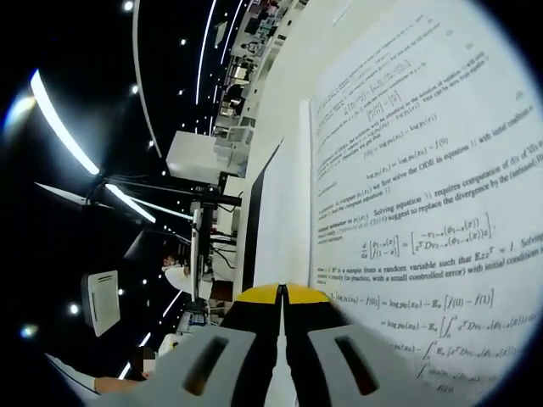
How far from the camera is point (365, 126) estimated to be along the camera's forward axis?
8.3 cm

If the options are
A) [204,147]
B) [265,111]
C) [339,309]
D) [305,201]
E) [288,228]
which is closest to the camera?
[339,309]

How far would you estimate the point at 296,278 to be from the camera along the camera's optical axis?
0.13 metres

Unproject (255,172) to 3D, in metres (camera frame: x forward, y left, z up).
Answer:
(0.431, 0.056, 0.085)

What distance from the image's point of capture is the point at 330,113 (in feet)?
0.39

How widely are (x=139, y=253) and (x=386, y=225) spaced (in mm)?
1812

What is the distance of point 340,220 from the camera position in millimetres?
94

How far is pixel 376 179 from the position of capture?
7.3 centimetres

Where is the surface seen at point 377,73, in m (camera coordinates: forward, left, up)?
(0.072, -0.059, 0.080)

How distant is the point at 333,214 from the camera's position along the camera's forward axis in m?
0.10

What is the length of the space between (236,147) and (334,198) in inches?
140.08

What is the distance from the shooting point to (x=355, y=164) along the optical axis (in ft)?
0.29

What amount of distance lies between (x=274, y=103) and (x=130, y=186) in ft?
1.89

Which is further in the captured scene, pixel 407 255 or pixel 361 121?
pixel 361 121

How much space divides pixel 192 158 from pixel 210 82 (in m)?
2.69

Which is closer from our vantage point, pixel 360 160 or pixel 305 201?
pixel 360 160

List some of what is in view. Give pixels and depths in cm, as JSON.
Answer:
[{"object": "printed page", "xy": [407, 170], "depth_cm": 5.7}]

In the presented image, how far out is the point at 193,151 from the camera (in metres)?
4.03
